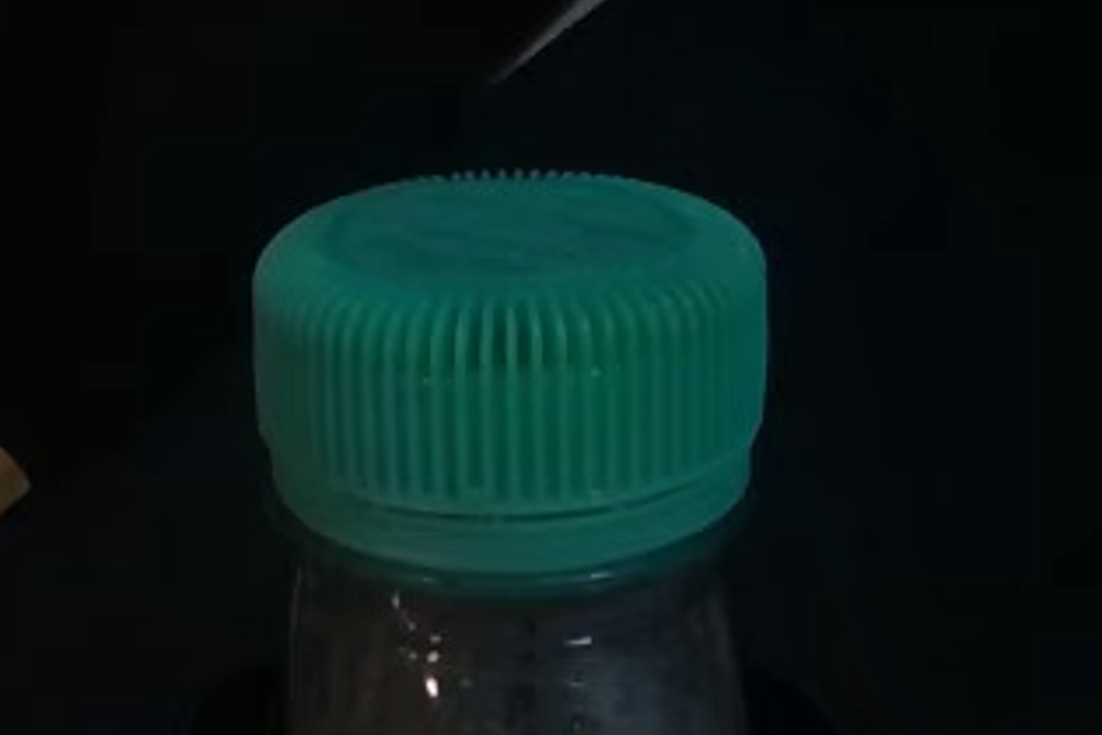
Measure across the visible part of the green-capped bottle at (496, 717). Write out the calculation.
True size ≈ 2.6 cm
Edges: (286, 718), (744, 716)
Size in the image = √((744 − 286)² + (718 − 716)²) = 458 px
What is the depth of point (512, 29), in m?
0.707
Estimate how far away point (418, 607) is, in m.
0.073
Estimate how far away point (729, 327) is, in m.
0.071
